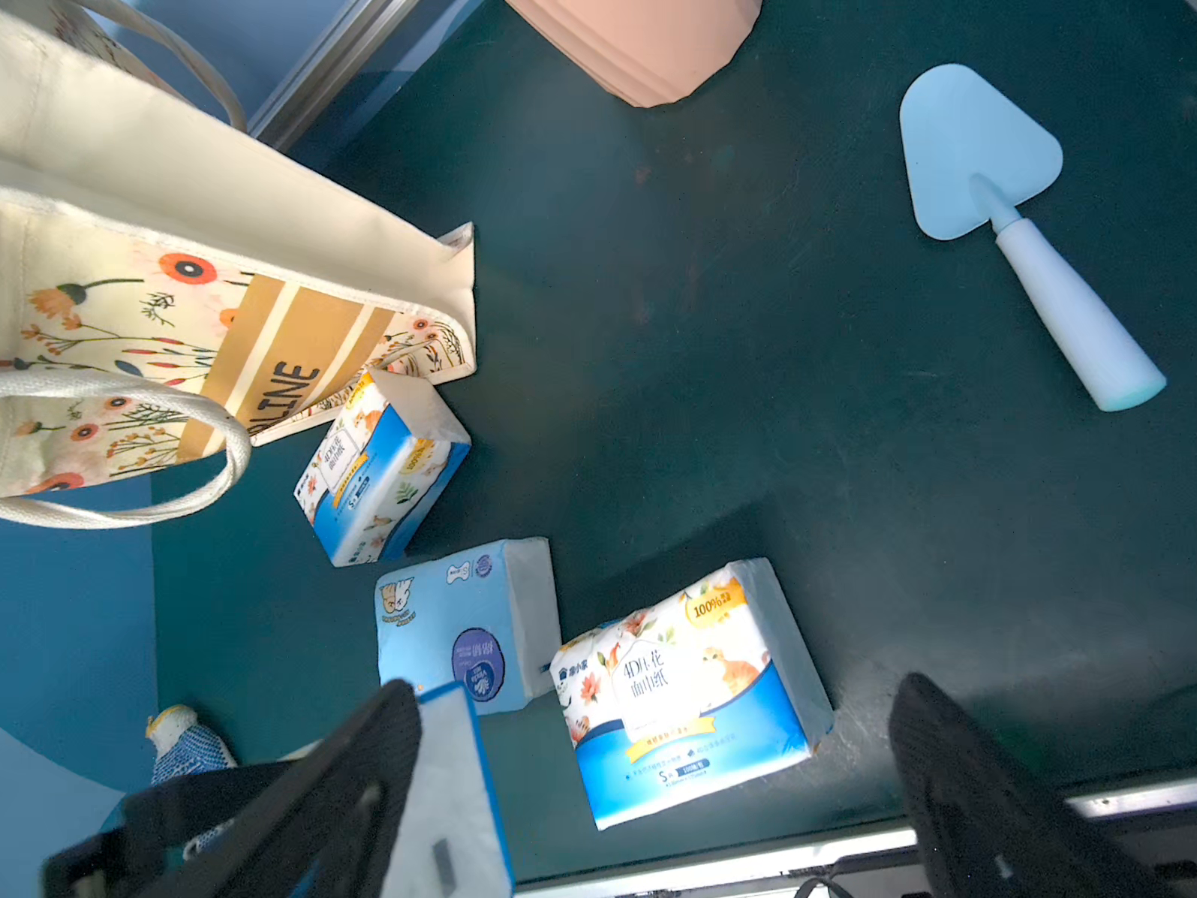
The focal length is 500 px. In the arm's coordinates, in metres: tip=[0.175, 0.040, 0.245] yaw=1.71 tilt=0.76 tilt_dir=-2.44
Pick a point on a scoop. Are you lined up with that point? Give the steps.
Scoop: at (981, 158)
Going straight down, the gripper lands at: (828, 578)
Gap right in the picture ~ 0.095 m
Gap up in the picture ~ 0.222 m
Picture right, in the arm's axes = (cos(yaw), sin(yaw)) = (cos(1.71), sin(1.71)) = (-0.139, 0.990)
Picture up, in the arm's axes = (-sin(yaw), cos(yaw)) = (-0.990, -0.139)
Move = gap right * picture right + gap up * picture up = 0.095 * (-0.139, 0.990) + 0.222 * (-0.990, -0.139) = (-0.233, 0.063) m
New position = tip + move = (0.175, 0.040) + (-0.233, 0.063) = (-0.058, 0.103) m
Length of the move = sqrt((-0.233)**2 + 0.063**2) = 0.241 m
Lined up (within 0.02 m)? 0.241 >= 0.02, so no
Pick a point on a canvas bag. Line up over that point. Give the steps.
Canvas bag: at (165, 276)
Going straight down, the gripper lands at: (828, 578)
Gap right in the picture ~ -0.348 m
Gap up in the picture ~ 0.167 m
Picture right, in the arm's axes = (cos(yaw), sin(yaw)) = (cos(1.71), sin(1.71)) = (-0.139, 0.990)
Picture up, in the arm's axes = (-sin(yaw), cos(yaw)) = (-0.990, -0.139)
Move = gap right * picture right + gap up * picture up = -0.348 * (-0.139, 0.990) + 0.167 * (-0.990, -0.139) = (-0.117, -0.368) m
New position = tip + move = (0.175, 0.040) + (-0.117, -0.368) = (0.058, -0.328) m
Length of the move = sqrt((-0.117)**2 + (-0.368)**2) = 0.386 m
Lined up to begin with (within 0.02 m)? 0.386 >= 0.02, so no
